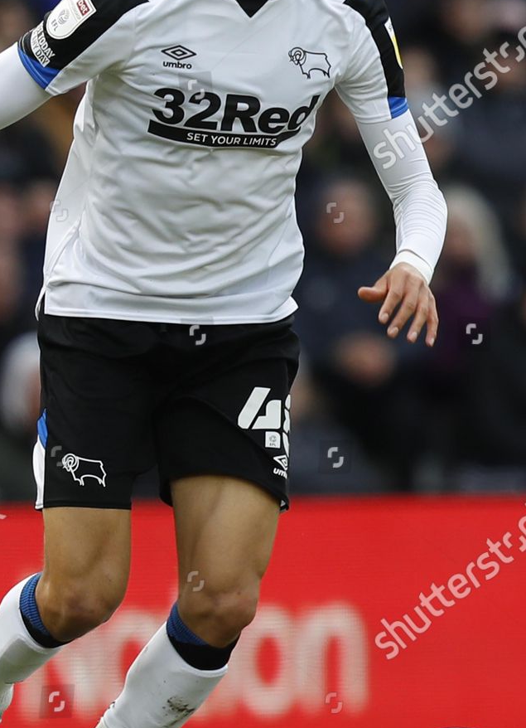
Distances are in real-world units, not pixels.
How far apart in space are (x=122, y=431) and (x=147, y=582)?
25.2 feet

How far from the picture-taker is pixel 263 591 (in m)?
17.6

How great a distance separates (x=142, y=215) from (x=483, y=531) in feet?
27.1

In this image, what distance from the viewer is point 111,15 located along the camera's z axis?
9784 mm

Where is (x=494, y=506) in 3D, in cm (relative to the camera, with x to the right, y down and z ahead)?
(111, 68, 1837)

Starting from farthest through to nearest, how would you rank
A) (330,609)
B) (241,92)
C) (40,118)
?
(40,118), (330,609), (241,92)

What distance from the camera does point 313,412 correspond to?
20167mm

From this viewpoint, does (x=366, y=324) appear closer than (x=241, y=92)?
No

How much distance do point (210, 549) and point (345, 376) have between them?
1022cm

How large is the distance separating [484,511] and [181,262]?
8.31 m

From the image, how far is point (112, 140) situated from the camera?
10.2 m

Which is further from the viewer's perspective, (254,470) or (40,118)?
(40,118)

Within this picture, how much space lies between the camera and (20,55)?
32.7 ft

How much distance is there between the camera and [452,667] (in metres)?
17.9

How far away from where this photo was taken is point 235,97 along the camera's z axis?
992 centimetres

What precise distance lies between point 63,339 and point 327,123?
1136cm

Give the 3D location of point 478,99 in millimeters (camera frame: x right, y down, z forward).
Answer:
(1241, -1521, 22108)

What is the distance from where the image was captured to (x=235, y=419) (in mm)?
10143

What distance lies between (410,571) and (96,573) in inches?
324

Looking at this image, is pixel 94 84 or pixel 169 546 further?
pixel 169 546

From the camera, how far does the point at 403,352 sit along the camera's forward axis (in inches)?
809

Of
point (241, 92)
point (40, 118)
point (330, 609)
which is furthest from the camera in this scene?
point (40, 118)

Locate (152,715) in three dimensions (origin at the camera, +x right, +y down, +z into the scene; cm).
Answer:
(-30, 95, 1033)
